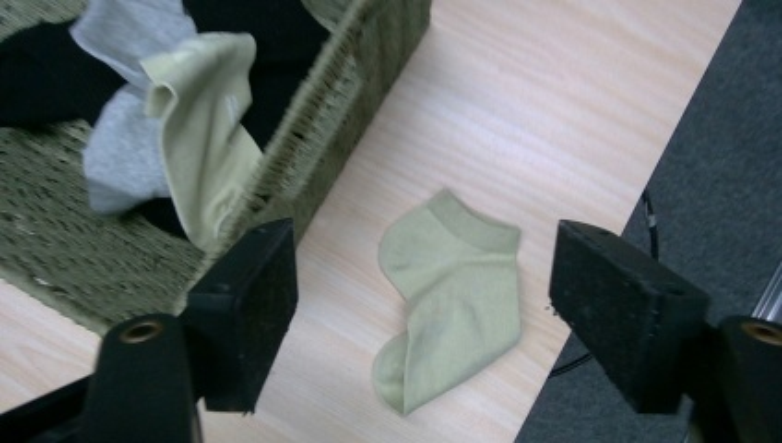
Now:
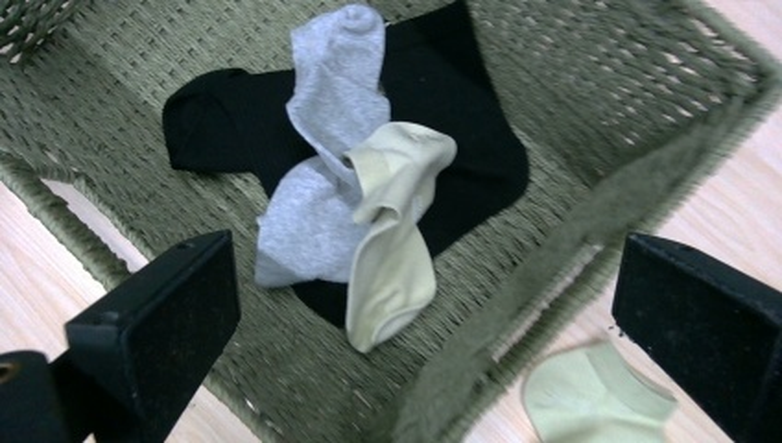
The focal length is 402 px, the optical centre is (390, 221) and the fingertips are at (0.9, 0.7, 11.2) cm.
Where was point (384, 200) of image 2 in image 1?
[160, 82]
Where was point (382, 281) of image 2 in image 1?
[220, 184]
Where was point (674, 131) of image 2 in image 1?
out of view
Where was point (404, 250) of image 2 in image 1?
[237, 151]
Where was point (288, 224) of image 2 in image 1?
[108, 146]
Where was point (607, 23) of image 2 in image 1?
out of view
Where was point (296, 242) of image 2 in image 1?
[120, 162]
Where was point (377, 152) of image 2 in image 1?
[166, 54]
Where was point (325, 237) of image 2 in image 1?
[149, 151]
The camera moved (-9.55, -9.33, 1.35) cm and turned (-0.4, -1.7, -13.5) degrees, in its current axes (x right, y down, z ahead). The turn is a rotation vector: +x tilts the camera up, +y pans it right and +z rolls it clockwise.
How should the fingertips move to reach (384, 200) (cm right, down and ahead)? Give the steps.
Match in image 1: (160, 82)
Lens distortion: small
With the camera's turn undone = (160, 82) rotated by (0.4, 1.7, 13.5) degrees = (213, 33)
Shift in x = 213 - 384 = -171 px
Pixels from centre = 213 - 390 = -177 px
Depth = (focal length * move right - pixels from centre * move ahead) / shift = (402 * (-9.55) - (-177) * 1.35) / (-171) = (-3839.1 - (-238.95)) / (-171) = -3600.15 / (-171) = 21.1 cm
Right of the camera = (x - centre x) * depth / focal length = (384 - 390) * 21.1 / 402 = -0.3 cm
Down from the camera = (y - centre y) * depth / focal length = (200 - 221) * 21.1 / 402 = -1.1 cm
Offset = (right, down, depth) - fingertips = (-0.3, -1.1, 21.1) - (0.9, 0.7, 11.2) = (-1.2, -1.8, 9.9) cm
Between the fingers? no
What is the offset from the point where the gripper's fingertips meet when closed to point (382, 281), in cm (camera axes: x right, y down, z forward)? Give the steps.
Match in image 1: (220, 184)
Lens distortion: small
With the camera's turn undone = (220, 184) rotated by (0.4, 1.7, 13.5) degrees = (247, 145)
Shift in y = 145 - 281 = -136 px
Pixels from centre = 145 - 221 = -76 px
Depth = (focal length * move down - pixels from centre * move ahead) / shift = (402 * (-9.33) - (-76) * 1.35) / (-136) = (-3750.66 - (-102.6)) / (-136) = -3648.06 / (-136) = 26.8 cm
Right of the camera = (x - centre x) * depth / focal length = (382 - 390) * 26.8 / 402 = -0.5 cm
Down from the camera = (y - centre y) * depth / focal length = (281 - 221) * 26.8 / 402 = 4.0 cm
Offset = (right, down, depth) - fingertips = (-0.5, 4.0, 26.8) - (0.9, 0.7, 11.2) = (-1.4, 3.3, 15.6) cm
Between the fingers? no
